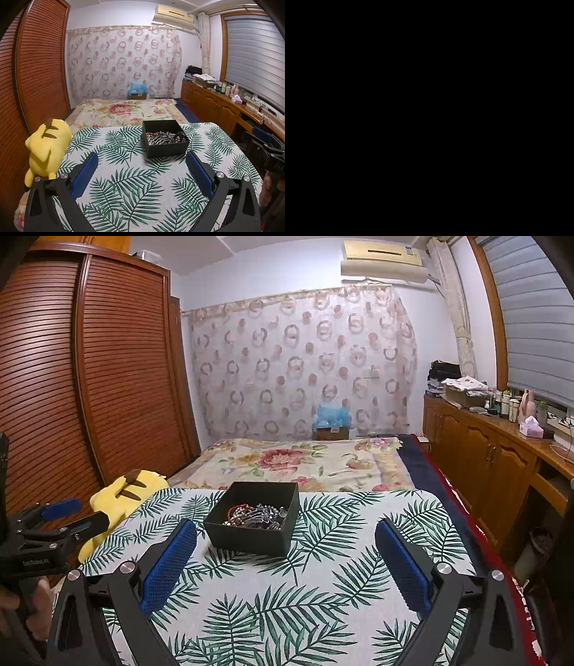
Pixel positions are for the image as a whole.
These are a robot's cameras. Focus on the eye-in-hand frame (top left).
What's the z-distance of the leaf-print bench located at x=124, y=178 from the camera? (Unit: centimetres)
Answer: 25.3 centimetres.
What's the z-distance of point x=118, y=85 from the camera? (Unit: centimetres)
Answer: 205.4 centimetres.
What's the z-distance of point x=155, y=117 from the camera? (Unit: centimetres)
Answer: 112.5 centimetres.
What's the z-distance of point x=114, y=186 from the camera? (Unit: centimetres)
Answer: 23.0 centimetres.
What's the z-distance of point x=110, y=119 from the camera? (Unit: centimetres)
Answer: 103.4 centimetres.
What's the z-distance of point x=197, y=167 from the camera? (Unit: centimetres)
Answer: 8.2 centimetres.
